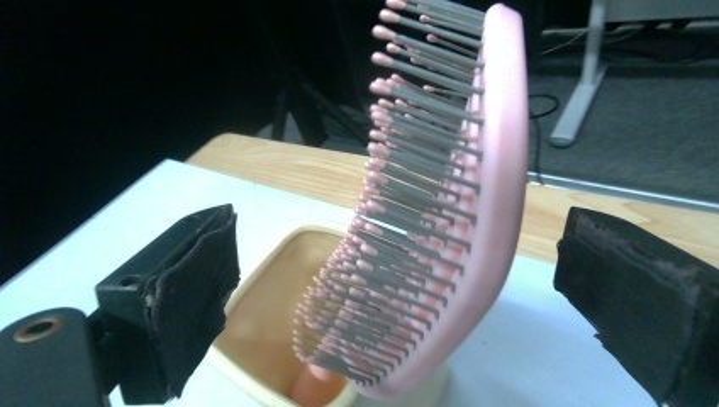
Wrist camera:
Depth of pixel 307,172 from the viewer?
about 17.7 inches
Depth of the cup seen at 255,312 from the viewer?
about 7.1 inches
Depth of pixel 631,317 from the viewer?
about 2.7 inches
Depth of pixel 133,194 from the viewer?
about 19.1 inches
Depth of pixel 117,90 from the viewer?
about 41.1 inches
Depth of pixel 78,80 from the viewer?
about 38.0 inches
